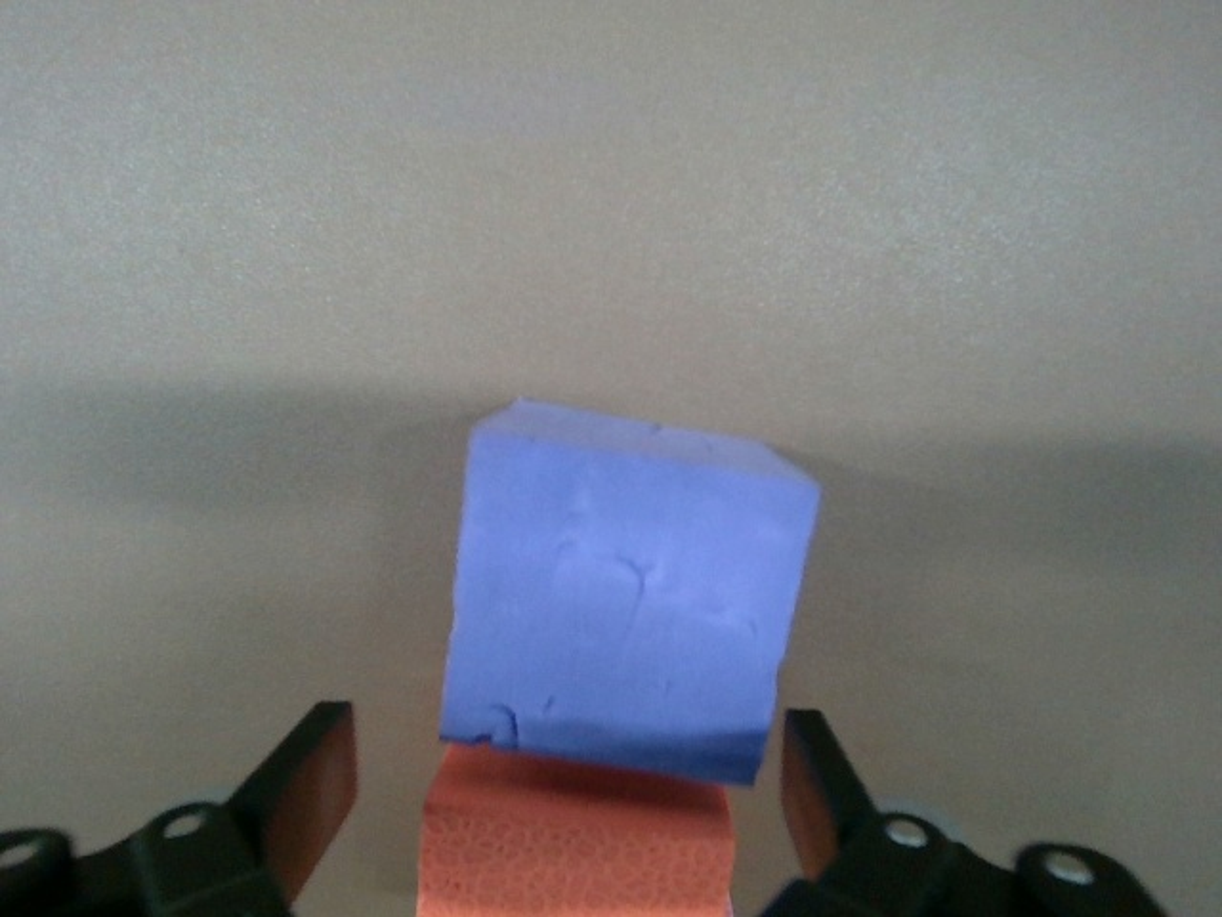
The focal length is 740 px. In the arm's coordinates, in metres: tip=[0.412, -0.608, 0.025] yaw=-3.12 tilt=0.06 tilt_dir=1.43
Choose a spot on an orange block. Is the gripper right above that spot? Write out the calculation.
Orange block: at (573, 853)
Spot straight below the gripper: (570, 746)
Offset right in the image ≈ 0.003 m
Offset up in the image ≈ -0.003 m
Image right, in the arm's axes = (cos(yaw), sin(yaw)) = (cos(-3.12), sin(-3.12)) = (-1.000, -0.022)
Image up, in the arm's axes = (-sin(yaw), cos(yaw)) = (0.022, -1.000)
Move = offset right × image right + offset up × image up = 0.003 × (-1.000, -0.022) + (-0.003) × (0.022, -1.000) = (-0.003, 0.003) m
Target = tip + move = (0.412, -0.608) + (-0.003, 0.003) = (0.409, -0.605) m
Length of the move = √((-0.003)² + 0.003²) = 0.004 m
Lined up (within 0.02 m)? 0.004 < 0.02, so yes
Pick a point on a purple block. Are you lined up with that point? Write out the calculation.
Purple block: at (629, 581)
Spot straight below the gripper: (570, 746)
Offset right in the image ≈ 0.013 m
Offset up in the image ≈ 0.047 m
Image right, in the arm's axes = (cos(yaw), sin(yaw)) = (cos(-3.12), sin(-3.12)) = (-1.000, -0.022)
Image up, in the arm's axes = (-sin(yaw), cos(yaw)) = (0.022, -1.000)
Move = offset right × image right + offset up × image up = 0.013 × (-1.000, -0.022) + 0.047 × (0.022, -1.000) = (-0.012, -0.047) m
Target = tip + move = (0.412, -0.608) + (-0.012, -0.047) = (0.400, -0.655) m
Length of the move = √((-0.012)² + (-0.047)²) = 0.049 m
Lined up (within 0.02 m)? 0.049 ≥ 0.02, so no
